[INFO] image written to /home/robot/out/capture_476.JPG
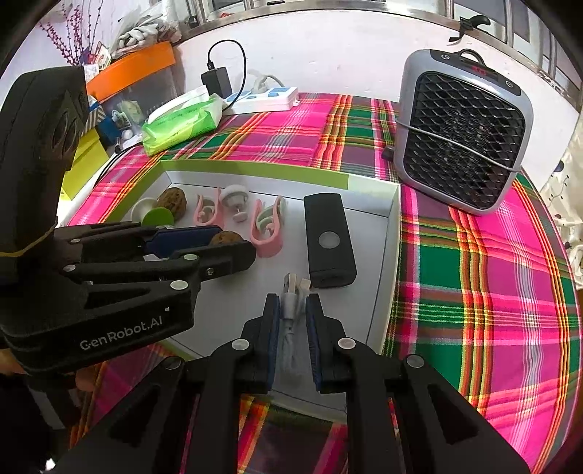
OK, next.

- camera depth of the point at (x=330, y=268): 12.4 cm.
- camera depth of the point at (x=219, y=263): 11.1 cm.
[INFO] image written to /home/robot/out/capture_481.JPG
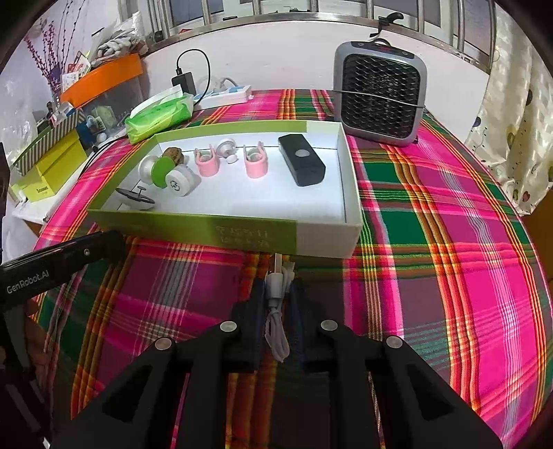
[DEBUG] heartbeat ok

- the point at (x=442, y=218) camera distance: 15.3 cm.
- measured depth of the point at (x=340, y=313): 11.6 cm.
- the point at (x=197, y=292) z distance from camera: 13.2 cm.
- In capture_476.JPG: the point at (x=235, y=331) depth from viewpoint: 13.0 cm.
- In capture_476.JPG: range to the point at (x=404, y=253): 14.9 cm.
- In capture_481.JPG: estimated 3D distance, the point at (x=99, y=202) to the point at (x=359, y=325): 25.3 cm.
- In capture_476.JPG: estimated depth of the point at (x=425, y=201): 17.5 cm.
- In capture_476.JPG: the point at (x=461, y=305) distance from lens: 11.7 cm.
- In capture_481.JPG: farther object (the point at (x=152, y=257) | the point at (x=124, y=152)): The point at (x=124, y=152).
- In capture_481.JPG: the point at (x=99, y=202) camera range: 16.3 cm.
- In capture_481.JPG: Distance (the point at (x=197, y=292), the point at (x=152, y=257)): 5.4 cm.
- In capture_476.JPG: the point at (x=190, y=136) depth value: 28.9 cm.
